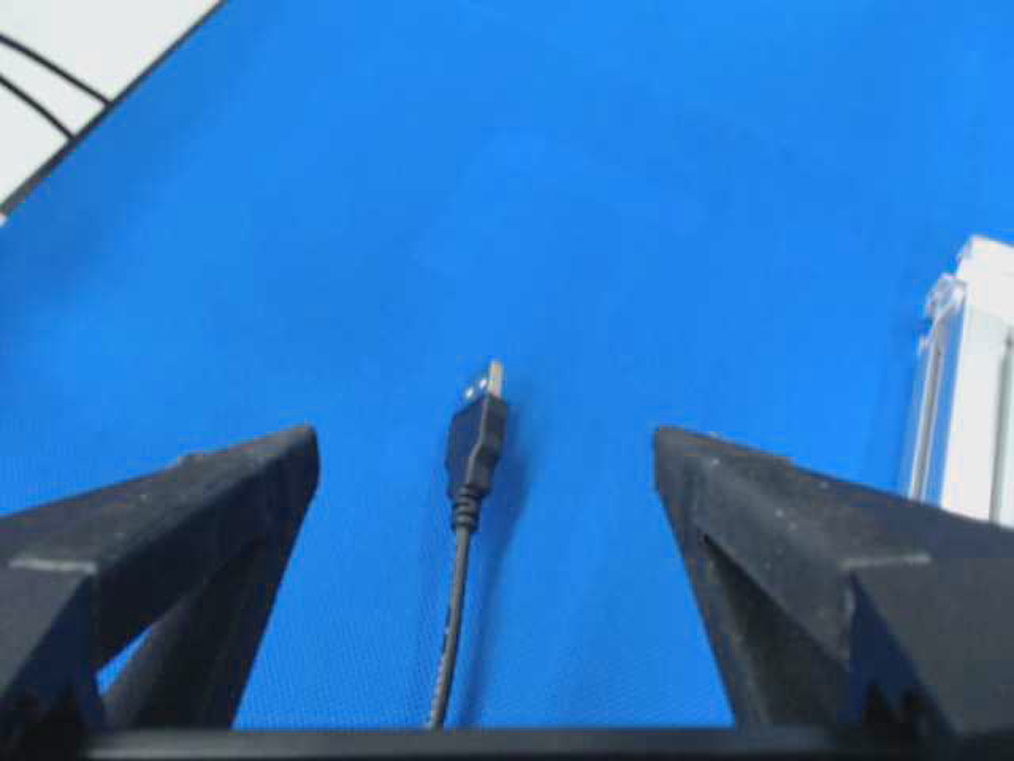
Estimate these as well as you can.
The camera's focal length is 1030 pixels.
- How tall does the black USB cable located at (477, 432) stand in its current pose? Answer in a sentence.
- It stands 18 mm high.
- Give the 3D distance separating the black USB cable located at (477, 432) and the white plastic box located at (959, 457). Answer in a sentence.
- That's roughly 117 mm.
